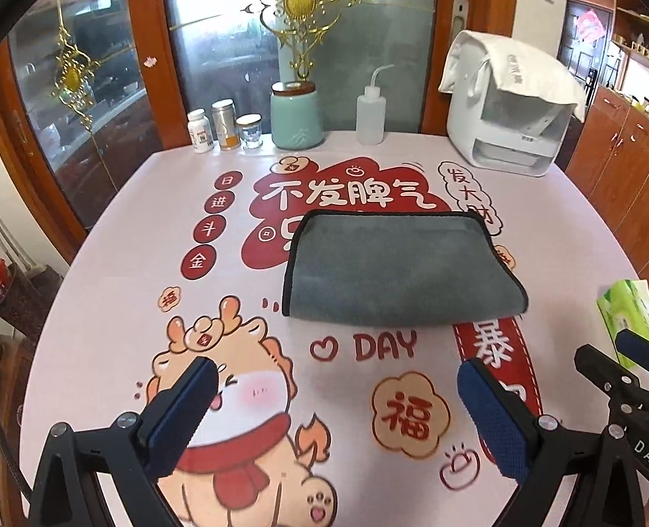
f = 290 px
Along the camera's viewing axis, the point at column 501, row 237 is 0.399 metres out.
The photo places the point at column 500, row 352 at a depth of 0.278 metres.
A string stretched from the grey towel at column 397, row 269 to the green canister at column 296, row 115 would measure 0.375 metres.
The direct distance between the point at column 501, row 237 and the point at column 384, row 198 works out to 0.206 metres.
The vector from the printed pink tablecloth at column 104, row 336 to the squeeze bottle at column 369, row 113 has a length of 0.621 metres.
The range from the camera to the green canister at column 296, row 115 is 0.514 metres.
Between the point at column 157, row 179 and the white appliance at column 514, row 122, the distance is 0.773 metres.
